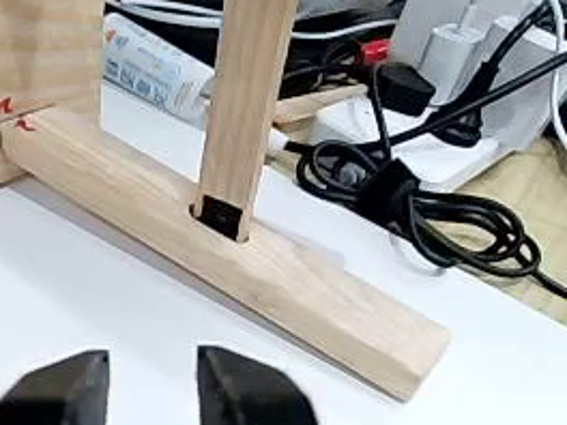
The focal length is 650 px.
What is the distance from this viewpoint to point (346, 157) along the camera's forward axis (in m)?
0.41

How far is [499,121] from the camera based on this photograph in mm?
472

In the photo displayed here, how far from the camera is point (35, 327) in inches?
9.73

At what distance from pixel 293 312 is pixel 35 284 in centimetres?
11.2

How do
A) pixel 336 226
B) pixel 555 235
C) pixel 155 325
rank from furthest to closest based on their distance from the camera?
pixel 555 235
pixel 336 226
pixel 155 325

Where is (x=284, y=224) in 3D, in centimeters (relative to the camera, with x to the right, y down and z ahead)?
(0.0, 0.7, 36.1)

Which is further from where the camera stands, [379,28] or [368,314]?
[379,28]

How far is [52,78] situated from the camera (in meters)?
0.32

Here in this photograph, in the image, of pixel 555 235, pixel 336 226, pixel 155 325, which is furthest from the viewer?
pixel 555 235

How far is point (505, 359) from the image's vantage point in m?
0.32

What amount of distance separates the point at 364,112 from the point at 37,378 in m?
0.40

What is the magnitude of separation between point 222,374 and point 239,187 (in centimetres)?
19.9

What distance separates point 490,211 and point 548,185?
0.445ft

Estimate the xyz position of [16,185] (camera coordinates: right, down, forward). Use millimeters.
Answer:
(-133, -15, 316)

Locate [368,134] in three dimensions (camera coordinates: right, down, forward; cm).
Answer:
(4.9, -4.6, 43.0)

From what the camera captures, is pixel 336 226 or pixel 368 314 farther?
pixel 336 226

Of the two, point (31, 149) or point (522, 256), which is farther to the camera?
point (522, 256)

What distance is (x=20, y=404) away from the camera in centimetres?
7.0

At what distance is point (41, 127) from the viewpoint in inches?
12.05

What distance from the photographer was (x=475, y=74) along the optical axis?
0.46m

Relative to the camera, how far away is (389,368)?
0.28 m

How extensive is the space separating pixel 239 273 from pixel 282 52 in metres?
0.09

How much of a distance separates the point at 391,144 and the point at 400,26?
14.6 cm
